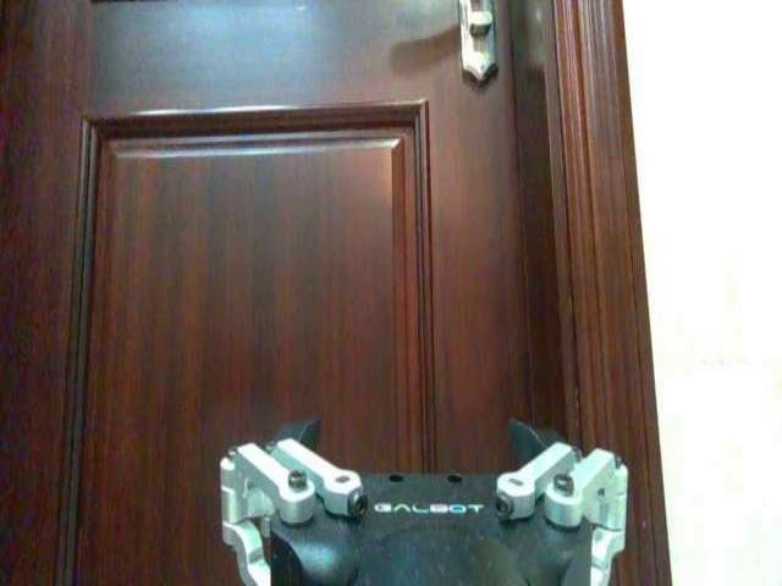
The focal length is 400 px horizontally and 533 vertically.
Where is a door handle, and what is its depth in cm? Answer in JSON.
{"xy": [473, 60], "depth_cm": 50.4}
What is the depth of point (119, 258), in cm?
48.8
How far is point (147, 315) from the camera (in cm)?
48.2
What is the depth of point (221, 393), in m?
0.474
